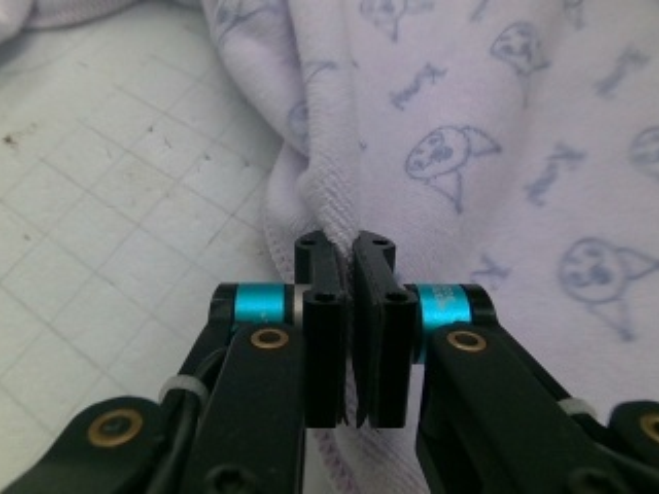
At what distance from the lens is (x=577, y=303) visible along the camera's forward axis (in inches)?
4.68

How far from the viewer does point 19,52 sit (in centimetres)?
17.1

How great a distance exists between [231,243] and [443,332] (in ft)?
0.26

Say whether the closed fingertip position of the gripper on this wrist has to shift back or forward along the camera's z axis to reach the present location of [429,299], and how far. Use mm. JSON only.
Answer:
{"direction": "back", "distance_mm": 29}

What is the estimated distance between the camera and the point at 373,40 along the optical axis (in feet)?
0.57

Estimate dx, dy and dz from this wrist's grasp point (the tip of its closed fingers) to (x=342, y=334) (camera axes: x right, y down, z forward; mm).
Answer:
(1, 9, -31)

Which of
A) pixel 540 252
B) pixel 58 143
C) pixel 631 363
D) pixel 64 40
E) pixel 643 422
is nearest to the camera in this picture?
pixel 643 422

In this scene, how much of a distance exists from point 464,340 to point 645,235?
0.294 feet

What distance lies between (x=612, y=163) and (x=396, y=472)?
0.403ft

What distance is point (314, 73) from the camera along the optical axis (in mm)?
142

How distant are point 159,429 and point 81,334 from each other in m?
0.08

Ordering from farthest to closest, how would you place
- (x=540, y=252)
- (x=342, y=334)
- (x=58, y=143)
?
(x=58, y=143)
(x=540, y=252)
(x=342, y=334)

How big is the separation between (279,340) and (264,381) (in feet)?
0.04

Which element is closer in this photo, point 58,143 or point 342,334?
point 342,334

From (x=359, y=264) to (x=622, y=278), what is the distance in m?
0.08

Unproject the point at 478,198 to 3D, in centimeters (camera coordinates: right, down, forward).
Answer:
(4.4, -1.4, 13.7)

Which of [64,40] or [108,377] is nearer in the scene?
[108,377]

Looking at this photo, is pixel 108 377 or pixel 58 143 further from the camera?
pixel 58 143

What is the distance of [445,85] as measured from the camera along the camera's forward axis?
6.47 inches

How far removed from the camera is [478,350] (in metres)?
0.07

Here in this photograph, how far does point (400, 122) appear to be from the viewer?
0.16m

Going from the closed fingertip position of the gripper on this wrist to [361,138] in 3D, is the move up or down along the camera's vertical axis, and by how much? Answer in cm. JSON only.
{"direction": "up", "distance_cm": 4.4}

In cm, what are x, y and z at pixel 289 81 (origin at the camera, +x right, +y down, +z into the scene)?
(-1.4, -5.6, 15.1)

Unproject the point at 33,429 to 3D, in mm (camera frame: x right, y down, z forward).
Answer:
(-78, 48, 112)

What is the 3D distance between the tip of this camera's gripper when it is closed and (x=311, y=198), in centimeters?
2.2

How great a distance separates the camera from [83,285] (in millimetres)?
130

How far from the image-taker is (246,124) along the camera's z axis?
156 mm
